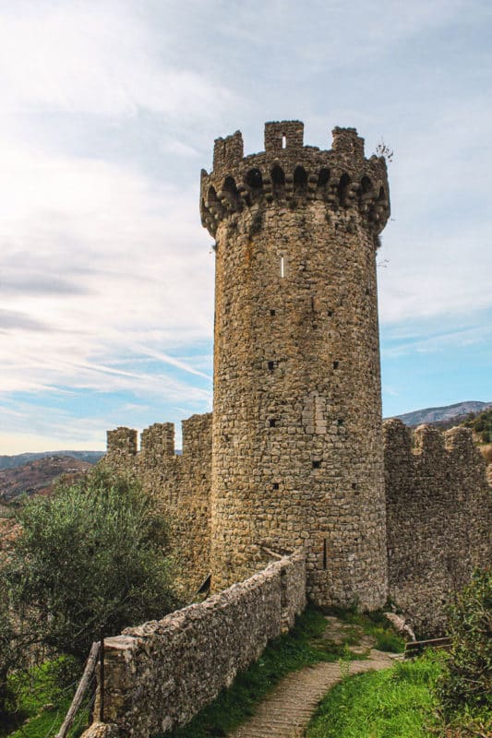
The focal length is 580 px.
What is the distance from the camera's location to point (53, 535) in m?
11.8

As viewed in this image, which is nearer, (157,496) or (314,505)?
(314,505)

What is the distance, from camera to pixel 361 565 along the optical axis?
13.7 meters

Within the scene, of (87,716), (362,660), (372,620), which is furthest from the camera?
(372,620)

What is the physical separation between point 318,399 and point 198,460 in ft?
19.6

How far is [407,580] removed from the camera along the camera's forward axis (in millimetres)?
17250

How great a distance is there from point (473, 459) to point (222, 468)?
32.2 ft

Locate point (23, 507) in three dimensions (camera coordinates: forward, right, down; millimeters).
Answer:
(13617, -5258, 3283)

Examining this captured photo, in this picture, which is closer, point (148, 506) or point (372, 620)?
point (372, 620)

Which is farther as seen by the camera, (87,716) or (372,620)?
(372,620)

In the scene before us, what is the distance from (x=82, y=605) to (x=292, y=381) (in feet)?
21.8

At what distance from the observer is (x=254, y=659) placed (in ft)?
32.0

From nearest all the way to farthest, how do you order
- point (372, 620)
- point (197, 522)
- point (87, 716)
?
point (87, 716) < point (372, 620) < point (197, 522)

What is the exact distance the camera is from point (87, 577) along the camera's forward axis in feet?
36.8

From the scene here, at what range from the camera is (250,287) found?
14680 millimetres

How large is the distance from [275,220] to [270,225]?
179 mm

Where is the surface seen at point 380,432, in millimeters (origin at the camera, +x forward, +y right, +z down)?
(15312, 3582, 1681)

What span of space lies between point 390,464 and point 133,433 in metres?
9.18

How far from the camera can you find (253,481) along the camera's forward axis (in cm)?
1390

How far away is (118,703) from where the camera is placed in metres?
6.16

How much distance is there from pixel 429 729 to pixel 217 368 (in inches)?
417

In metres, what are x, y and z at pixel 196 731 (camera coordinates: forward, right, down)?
(7.27, -0.63, 4.57)

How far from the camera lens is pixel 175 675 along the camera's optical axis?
7.20 metres
